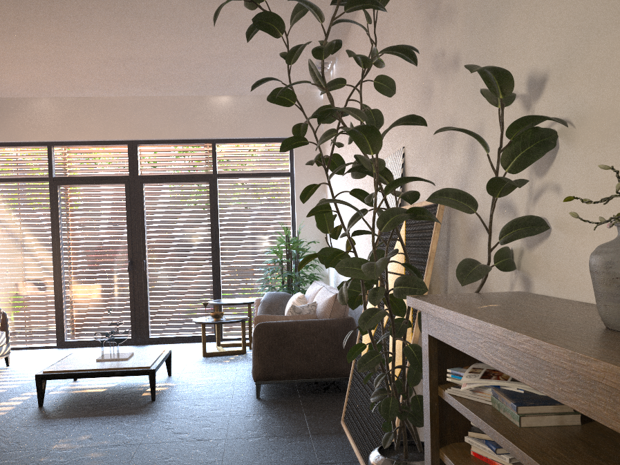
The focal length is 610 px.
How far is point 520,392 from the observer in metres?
1.86

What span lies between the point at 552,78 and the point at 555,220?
0.49 metres

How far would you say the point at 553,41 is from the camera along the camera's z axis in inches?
83.7

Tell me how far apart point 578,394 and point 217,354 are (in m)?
6.78

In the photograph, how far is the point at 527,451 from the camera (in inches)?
59.0

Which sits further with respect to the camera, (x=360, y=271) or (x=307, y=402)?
(x=307, y=402)

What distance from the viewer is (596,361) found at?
1.03 meters

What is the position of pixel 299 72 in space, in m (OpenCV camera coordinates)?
(-0.12, -1.90, 7.44)

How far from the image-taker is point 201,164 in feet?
29.2

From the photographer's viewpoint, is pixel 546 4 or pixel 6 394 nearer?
pixel 546 4

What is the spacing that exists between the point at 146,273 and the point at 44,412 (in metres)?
3.69

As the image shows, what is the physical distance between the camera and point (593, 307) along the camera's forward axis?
1.75 metres

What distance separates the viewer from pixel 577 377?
117 cm

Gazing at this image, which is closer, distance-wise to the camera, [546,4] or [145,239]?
[546,4]

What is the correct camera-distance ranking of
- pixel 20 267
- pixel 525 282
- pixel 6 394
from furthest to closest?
1. pixel 20 267
2. pixel 6 394
3. pixel 525 282

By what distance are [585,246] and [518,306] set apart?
306 mm

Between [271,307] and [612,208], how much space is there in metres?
5.62

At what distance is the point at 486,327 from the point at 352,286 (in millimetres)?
1697

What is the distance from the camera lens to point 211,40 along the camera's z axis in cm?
619

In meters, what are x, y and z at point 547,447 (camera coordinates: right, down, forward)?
(0.60, 0.54, 1.52)

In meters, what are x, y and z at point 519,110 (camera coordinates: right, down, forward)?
(0.81, -0.47, 2.40)

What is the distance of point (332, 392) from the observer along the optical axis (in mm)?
5578

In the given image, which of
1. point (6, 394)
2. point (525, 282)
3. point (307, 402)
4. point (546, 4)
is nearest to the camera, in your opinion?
point (546, 4)
